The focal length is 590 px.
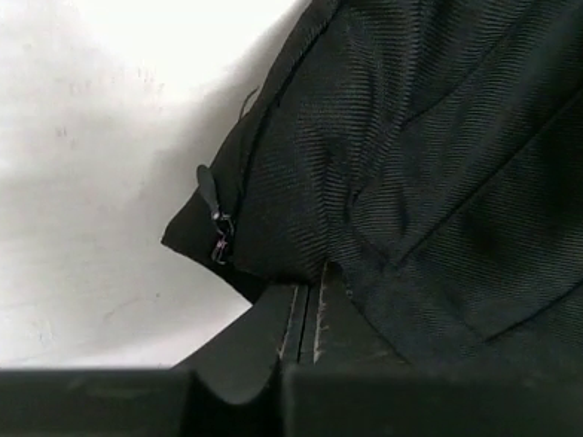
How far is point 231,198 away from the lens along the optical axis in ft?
0.479

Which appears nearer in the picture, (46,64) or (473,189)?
(46,64)

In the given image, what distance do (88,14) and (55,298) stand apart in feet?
0.237

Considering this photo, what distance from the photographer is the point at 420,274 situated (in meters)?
0.181

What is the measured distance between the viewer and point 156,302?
0.165m

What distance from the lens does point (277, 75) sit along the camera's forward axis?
13.9cm

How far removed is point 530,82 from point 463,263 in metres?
0.059

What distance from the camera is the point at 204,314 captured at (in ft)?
0.570

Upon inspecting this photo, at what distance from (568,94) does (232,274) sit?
11.5 centimetres

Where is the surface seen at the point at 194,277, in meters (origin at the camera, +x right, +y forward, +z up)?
(-0.027, 0.166, -0.016)

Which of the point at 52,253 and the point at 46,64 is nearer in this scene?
the point at 46,64

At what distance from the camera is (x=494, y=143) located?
0.170m

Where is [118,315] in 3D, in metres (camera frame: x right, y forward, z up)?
(-0.047, 0.163, -0.026)

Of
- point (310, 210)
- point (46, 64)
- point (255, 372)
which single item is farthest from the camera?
point (310, 210)

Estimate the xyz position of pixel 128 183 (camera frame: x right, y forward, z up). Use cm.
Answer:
(-3.9, 14.4, 0.9)

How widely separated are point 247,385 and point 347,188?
0.294ft

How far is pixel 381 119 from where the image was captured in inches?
5.90

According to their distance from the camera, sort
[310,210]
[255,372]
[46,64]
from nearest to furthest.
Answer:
1. [255,372]
2. [46,64]
3. [310,210]

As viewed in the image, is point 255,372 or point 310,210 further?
point 310,210

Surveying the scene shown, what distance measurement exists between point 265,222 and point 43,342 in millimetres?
69

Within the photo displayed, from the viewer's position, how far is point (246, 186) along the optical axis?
0.143m

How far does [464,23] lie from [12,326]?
0.140m

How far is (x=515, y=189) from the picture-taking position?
0.580ft
